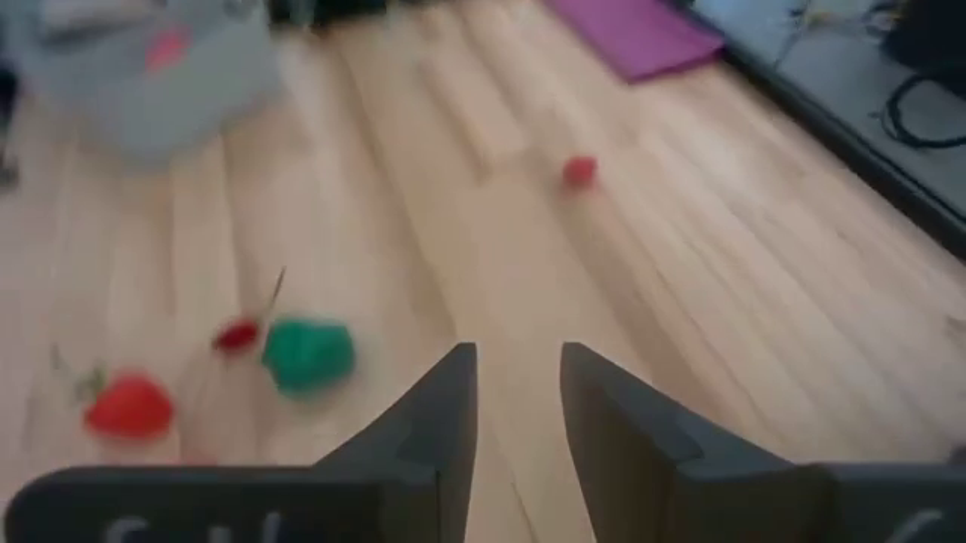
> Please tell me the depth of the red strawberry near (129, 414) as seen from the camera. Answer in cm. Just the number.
28.6
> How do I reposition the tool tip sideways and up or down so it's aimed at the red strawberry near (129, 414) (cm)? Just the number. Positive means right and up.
-21.9, -12.2
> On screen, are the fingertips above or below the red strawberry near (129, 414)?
above
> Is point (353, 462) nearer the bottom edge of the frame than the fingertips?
yes
